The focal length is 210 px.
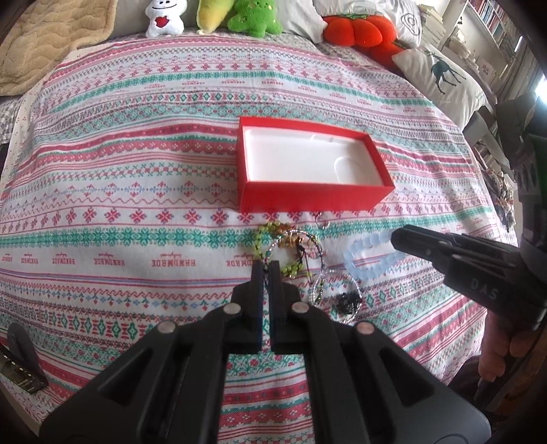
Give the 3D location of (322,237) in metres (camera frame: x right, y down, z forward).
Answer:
(0.066, 0.025, 0.236)

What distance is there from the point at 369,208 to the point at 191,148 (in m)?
0.244

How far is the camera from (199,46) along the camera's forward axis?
1.032 feet

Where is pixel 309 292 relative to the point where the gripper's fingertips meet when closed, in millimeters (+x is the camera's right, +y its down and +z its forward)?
(46, 43, 69)

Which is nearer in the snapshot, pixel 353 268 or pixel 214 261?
pixel 214 261

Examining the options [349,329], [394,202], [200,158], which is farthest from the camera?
[394,202]

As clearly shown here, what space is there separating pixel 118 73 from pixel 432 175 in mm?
688

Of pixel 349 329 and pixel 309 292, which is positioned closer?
pixel 349 329

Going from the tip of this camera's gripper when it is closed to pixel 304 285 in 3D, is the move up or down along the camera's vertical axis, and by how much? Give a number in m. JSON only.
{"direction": "down", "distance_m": 0.036}

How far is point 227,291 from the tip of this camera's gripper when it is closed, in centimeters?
7.0

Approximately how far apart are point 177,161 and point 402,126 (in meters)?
0.481

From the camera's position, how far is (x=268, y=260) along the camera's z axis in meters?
0.208

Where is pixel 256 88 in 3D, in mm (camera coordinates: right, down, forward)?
(-15, -220, 319)

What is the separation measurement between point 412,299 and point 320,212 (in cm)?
17.5

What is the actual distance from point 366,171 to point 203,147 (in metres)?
0.209

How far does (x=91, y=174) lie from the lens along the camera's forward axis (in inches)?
7.31

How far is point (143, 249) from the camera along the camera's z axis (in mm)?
169

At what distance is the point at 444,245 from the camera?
0.332 ft

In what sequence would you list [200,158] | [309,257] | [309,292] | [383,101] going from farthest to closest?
1. [383,101]
2. [200,158]
3. [309,257]
4. [309,292]

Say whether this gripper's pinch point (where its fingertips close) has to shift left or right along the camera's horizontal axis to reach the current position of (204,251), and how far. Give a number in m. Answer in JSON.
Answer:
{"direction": "left", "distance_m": 0.057}

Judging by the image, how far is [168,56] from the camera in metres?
0.296

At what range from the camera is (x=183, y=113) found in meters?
0.250

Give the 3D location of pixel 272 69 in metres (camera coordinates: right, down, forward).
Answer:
(0.015, -0.283, 0.336)

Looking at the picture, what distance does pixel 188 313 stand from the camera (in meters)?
0.166

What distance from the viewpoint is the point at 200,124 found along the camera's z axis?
25.0cm

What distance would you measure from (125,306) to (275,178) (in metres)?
0.195

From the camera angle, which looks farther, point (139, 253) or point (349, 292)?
point (349, 292)
